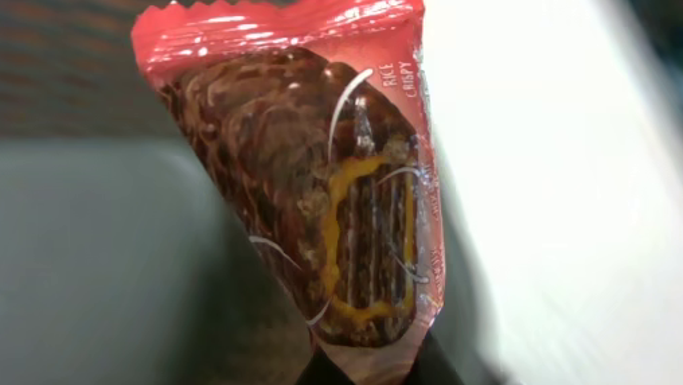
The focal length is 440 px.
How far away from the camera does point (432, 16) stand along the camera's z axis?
0.56 meters

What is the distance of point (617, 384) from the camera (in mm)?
567

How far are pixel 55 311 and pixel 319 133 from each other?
1.234 ft

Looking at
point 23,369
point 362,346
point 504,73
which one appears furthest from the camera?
point 504,73

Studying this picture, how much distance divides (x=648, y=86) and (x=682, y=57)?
4.6 cm

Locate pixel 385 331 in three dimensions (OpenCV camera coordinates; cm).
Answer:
(0.7, 2.2, 7.0)

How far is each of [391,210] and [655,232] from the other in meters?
0.54

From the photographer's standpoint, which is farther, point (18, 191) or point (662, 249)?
point (662, 249)

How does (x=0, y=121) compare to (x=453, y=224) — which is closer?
(x=0, y=121)

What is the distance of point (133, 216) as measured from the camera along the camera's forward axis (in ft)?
1.38

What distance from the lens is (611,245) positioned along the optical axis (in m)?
0.52

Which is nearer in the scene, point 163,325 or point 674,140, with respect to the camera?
point 163,325

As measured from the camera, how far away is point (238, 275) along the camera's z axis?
46.8 centimetres

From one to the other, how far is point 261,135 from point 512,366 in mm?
711

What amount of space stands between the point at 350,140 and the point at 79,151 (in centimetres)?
40.8

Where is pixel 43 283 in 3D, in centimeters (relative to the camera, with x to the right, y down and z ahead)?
(-23.5, 7.2, 36.2)

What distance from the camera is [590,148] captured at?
1.620 ft

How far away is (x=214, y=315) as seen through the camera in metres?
0.44

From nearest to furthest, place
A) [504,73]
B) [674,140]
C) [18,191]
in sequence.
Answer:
[18,191], [674,140], [504,73]

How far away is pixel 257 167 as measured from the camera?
0.259 ft

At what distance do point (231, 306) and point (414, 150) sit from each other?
1.363 ft

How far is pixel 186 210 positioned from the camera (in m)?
0.45

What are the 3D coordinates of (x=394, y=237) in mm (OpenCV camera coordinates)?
(9, 7, 73)
